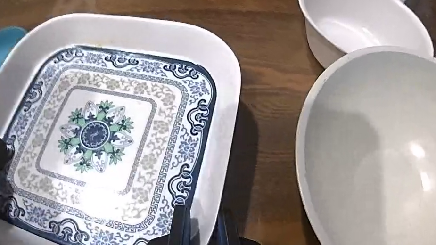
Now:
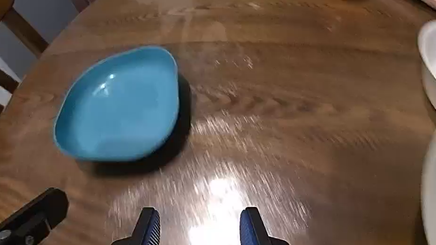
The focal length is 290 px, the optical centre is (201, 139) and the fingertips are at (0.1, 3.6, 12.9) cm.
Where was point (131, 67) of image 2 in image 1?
out of view
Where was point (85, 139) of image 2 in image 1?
out of view
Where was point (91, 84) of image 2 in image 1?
out of view
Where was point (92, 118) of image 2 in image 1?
out of view
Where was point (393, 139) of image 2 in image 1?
[269, 99]
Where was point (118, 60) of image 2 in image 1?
out of view
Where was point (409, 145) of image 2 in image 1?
[288, 105]
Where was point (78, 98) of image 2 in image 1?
out of view
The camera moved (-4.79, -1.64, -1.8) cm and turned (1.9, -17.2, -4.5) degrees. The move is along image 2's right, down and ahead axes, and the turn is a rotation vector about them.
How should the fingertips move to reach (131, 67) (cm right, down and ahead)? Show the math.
Match in image 1: out of view, so can't triangulate
Depth ≈ 31.0 cm
Right of the camera ≈ -7.8 cm
Down from the camera ≈ -8.0 cm
From the fingertips = (right, down, depth) − fingertips = (-7.8, -8.0, 31.0) − (0.1, 3.6, 12.9) = (-7.9, -11.6, 18.1) cm
Would the fingertips close on that exact spot? no
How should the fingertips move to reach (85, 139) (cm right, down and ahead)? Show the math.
Match in image 1: out of view, so can't triangulate
Depth ≈ 28.0 cm
Right of the camera ≈ -11.9 cm
Down from the camera ≈ 0.0 cm
From the fingertips = (right, down, depth) − fingertips = (-11.9, 0.0, 28.0) − (0.1, 3.6, 12.9) = (-12.0, -3.6, 15.1) cm
Would the fingertips close on that exact spot? no
